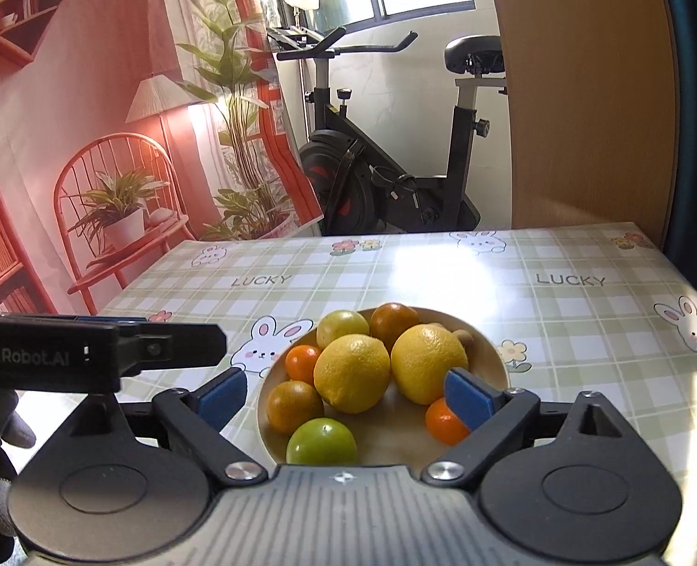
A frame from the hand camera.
- further back: pixel (567,358) or pixel (484,140): Pixel (484,140)
- more remote of pixel (387,441) and pixel (238,187): Pixel (238,187)
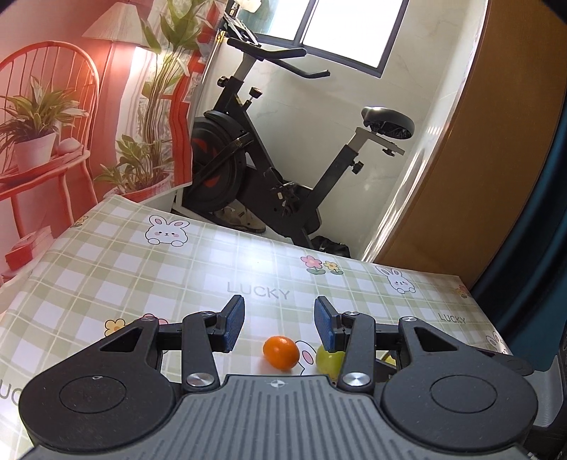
- further back: pixel (291,334) or pixel (266,249): Pixel (266,249)
- more remote of pixel (457,104) and pixel (110,166): Pixel (110,166)
